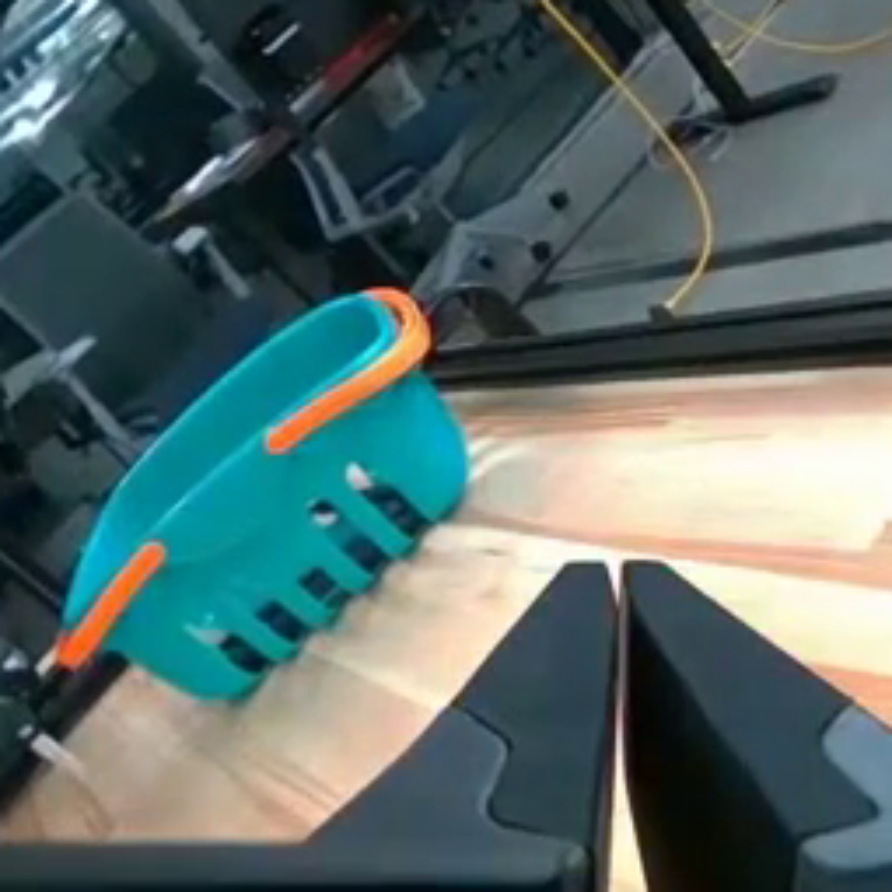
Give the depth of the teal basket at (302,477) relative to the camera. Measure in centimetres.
around 53.2 centimetres

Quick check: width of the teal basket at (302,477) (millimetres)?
around 193 millimetres

